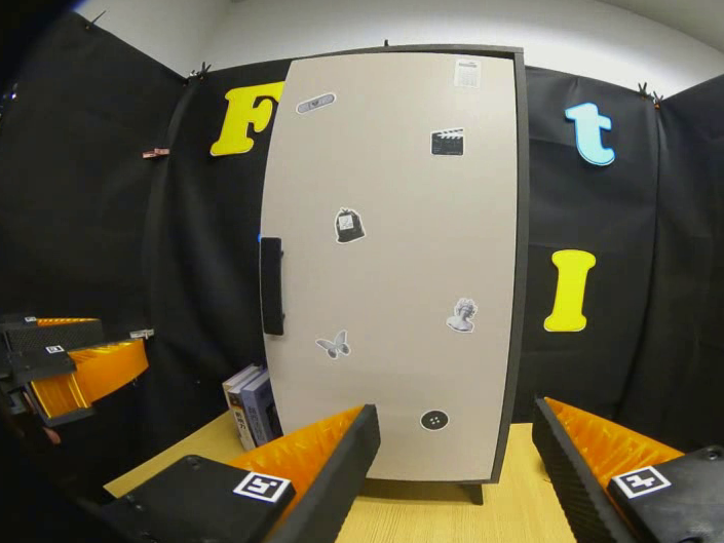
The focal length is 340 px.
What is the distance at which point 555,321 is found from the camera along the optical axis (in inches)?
38.25

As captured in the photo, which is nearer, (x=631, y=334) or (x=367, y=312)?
(x=367, y=312)

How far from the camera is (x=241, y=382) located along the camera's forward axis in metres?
0.70

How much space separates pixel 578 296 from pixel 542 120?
71.8cm

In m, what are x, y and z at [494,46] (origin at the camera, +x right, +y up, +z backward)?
(0.186, 0.418, -0.387)

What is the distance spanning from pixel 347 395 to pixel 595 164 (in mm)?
1108

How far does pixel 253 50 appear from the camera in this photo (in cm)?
100.0

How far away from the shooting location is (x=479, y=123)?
401mm

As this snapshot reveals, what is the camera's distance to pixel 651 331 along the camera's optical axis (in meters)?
0.82

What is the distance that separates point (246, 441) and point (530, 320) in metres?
0.97

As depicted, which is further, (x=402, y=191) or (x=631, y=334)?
(x=631, y=334)

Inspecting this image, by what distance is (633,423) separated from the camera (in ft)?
2.69

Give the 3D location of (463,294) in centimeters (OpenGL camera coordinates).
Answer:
(13.6, -3.5, -42.6)

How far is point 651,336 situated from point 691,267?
0.34 meters

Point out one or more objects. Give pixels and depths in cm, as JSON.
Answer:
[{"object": "black handle", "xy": [270, 286], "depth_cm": 47.4}, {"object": "pale butterfly", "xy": [333, 345], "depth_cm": 47.0}]

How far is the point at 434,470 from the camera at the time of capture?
1.535 feet

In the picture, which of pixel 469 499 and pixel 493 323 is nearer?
pixel 493 323

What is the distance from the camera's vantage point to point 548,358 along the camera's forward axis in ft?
3.25
